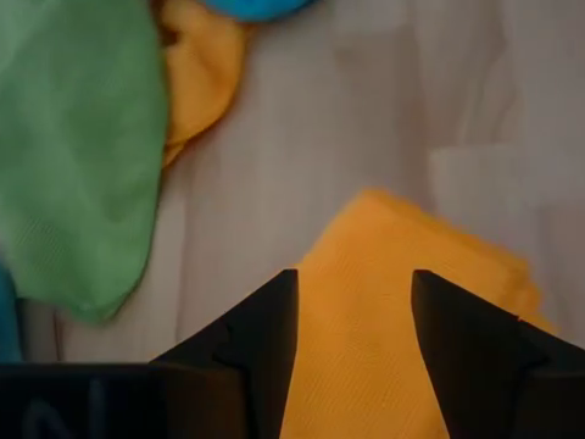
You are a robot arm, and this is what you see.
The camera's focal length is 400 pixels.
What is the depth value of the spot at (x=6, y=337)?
8.9 in.

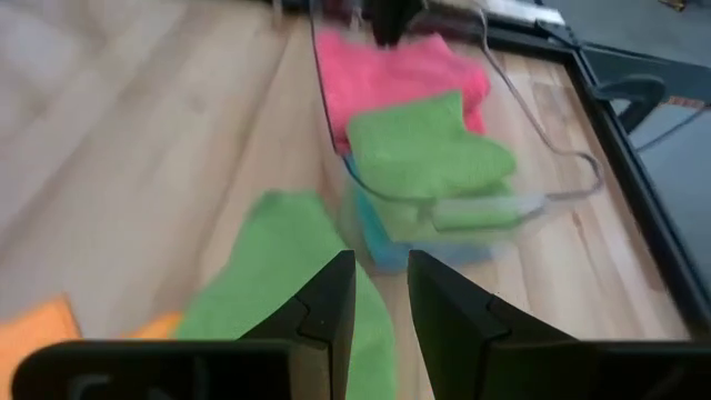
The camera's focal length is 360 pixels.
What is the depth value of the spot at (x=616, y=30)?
102.1 in.

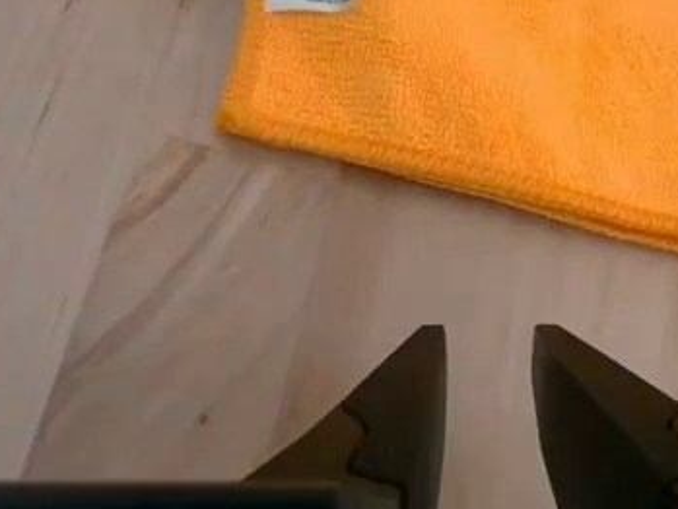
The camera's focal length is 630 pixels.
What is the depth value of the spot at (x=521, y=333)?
6.0 in.

